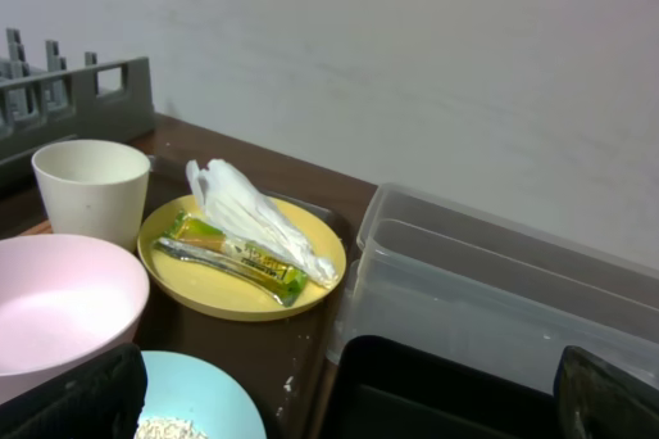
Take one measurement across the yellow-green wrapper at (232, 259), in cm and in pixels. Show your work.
Actual span ≈ 13.4 cm
Opposite edges: (169, 230), (300, 291)
Apparent span = √((300 - 169)² + (291 - 230)²) = 145 px
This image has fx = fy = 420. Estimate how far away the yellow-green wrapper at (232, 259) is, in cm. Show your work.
Distance from the camera = focal length · actual span / apparent span = 420 · 13.4 / 145 = 38.8 cm
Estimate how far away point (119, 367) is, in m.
0.086
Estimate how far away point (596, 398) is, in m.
0.080
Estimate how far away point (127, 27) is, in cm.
60.6
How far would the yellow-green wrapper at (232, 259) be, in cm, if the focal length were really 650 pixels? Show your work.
Distance from the camera = focal length · actual span / apparent span = 650 · 13.4 / 145 = 60.1 cm
